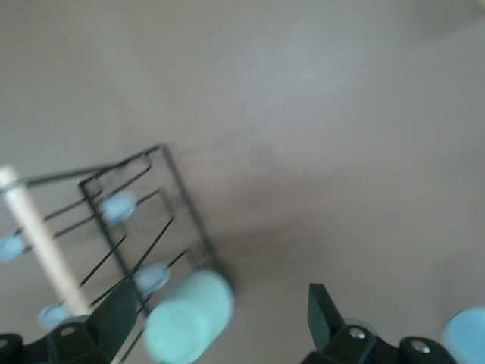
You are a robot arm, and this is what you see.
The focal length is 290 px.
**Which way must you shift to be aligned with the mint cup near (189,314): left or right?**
Left.

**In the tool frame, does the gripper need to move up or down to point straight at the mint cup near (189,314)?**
Down.

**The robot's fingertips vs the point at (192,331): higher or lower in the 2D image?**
Higher.

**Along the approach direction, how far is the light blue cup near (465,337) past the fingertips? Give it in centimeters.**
18.6 centimeters.

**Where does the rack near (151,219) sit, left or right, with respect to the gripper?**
Left.

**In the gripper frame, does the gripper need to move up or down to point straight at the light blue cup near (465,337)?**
Down.

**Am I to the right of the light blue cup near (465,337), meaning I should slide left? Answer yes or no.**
No.

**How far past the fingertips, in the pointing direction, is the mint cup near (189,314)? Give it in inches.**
3.7 inches.

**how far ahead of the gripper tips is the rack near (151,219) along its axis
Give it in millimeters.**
234 millimeters.

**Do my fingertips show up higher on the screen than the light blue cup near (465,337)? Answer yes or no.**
Yes.

